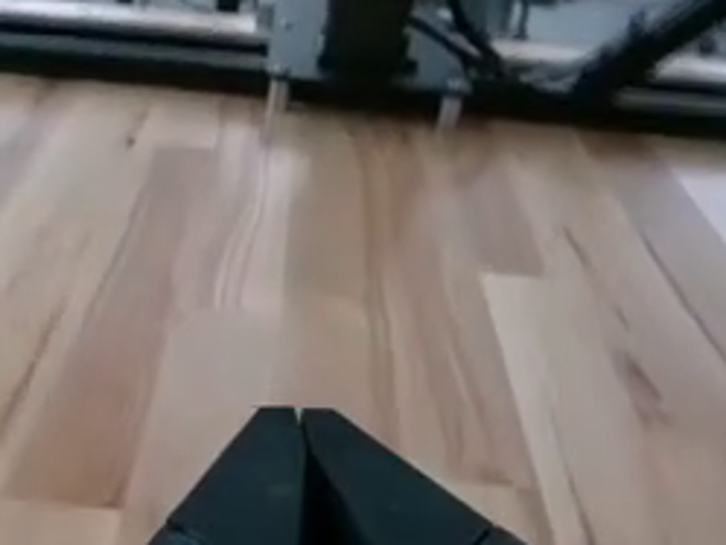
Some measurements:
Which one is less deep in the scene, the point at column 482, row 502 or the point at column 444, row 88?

the point at column 482, row 502

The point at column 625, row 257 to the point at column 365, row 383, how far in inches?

roughly 7.0 inches

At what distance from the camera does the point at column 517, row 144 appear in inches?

roughly 23.3 inches

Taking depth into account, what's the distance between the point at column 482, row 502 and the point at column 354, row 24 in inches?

roughly 14.4 inches

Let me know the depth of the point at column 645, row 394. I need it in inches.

roughly 14.9 inches

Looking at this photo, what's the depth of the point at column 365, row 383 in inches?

roughly 14.0 inches

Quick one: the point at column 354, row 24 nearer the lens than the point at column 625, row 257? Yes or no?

no

